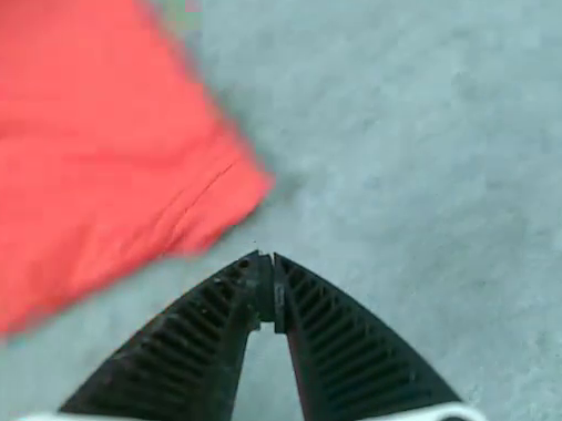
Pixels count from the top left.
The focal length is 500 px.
Input: What's the depth of point 478,361 in this frame?
Options: 24 inches | 13 inches | 7 inches
Output: 13 inches
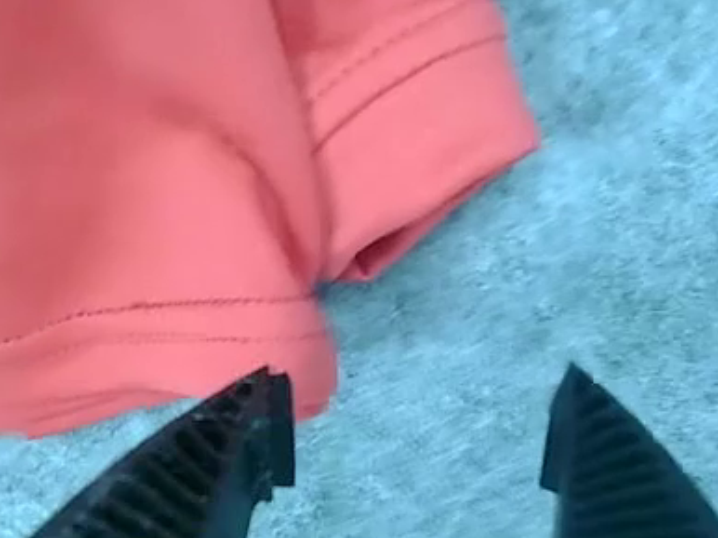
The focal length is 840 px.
Input: What's the depth of point 125,304 in this frame?
Options: 4 inches | 7 inches | 3 inches
Output: 7 inches
